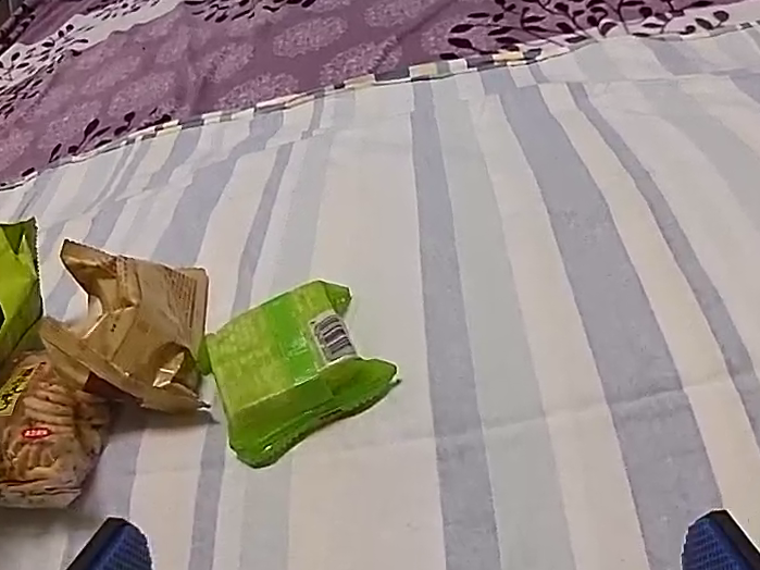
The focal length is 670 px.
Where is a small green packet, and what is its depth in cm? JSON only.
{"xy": [288, 371], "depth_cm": 25.2}
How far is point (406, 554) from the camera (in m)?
0.215
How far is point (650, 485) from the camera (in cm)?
21.0
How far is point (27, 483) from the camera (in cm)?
23.6
